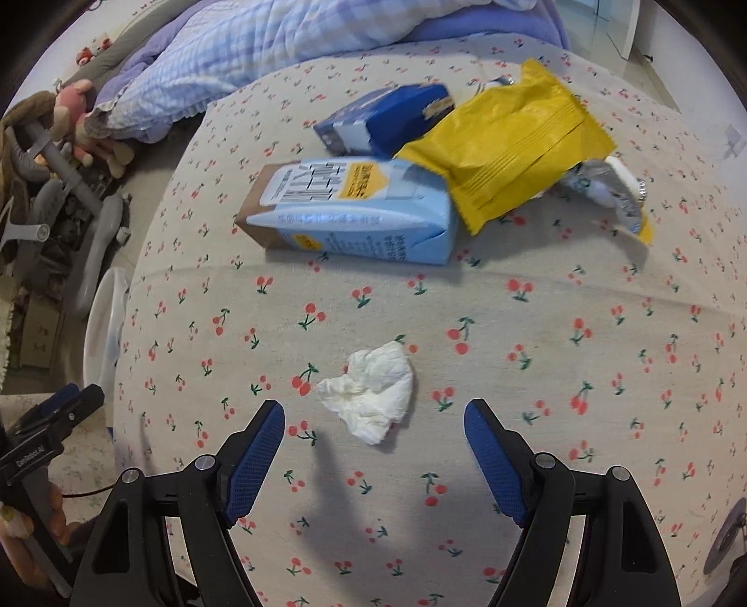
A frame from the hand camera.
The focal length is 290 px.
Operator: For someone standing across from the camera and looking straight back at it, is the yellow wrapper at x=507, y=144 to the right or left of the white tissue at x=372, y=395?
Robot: Left
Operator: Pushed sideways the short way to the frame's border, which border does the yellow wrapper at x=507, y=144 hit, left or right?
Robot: Right
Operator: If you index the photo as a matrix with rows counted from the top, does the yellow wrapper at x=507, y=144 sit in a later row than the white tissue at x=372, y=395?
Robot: No
